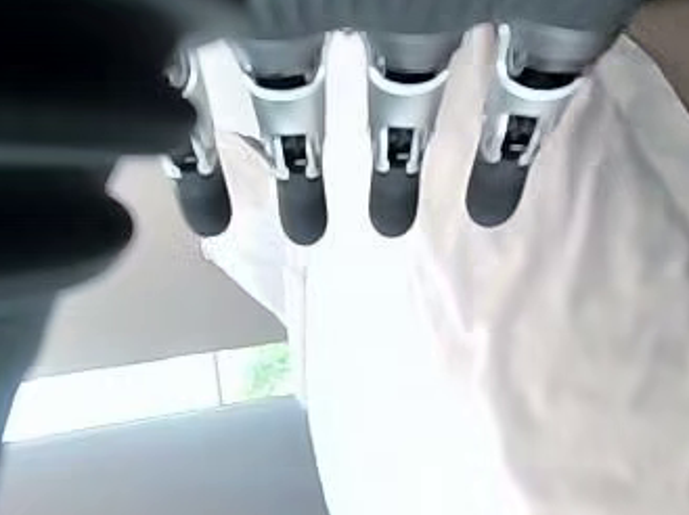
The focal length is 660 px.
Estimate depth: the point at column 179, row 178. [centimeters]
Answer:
15.9 cm
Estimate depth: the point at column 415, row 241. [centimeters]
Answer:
50.2 cm
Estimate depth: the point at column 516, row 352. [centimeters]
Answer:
40.7 cm
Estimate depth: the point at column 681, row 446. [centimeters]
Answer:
34.8 cm
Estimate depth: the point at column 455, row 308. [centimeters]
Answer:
45.0 cm
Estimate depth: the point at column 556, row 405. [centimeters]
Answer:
38.3 cm
